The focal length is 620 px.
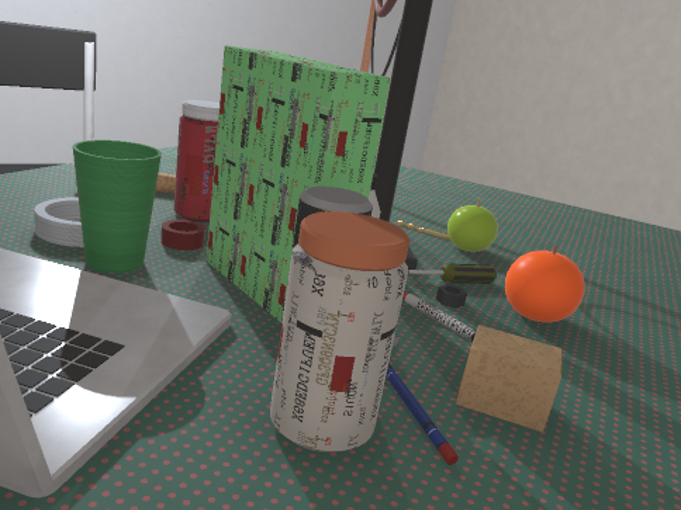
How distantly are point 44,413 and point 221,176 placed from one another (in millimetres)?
304

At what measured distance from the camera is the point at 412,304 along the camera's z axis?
61.7 centimetres

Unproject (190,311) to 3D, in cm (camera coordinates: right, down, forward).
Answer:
(-12.4, 4.6, 50.9)

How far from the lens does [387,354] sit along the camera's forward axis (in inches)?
14.81

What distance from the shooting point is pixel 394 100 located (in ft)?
2.21

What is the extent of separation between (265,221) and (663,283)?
1.839 ft

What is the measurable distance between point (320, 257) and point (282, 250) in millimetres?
189

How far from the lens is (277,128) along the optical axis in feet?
1.70

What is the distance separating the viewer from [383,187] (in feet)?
2.31

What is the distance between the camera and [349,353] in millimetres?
355

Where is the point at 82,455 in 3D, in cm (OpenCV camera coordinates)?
(-14.1, 11.0, 33.3)

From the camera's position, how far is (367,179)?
0.51 metres

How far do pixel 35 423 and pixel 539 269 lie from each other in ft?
1.49

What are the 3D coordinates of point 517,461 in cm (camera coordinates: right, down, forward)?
(11.5, 13.5, 41.0)

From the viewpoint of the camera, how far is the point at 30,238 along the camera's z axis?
2.066 ft

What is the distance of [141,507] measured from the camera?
12.50 inches
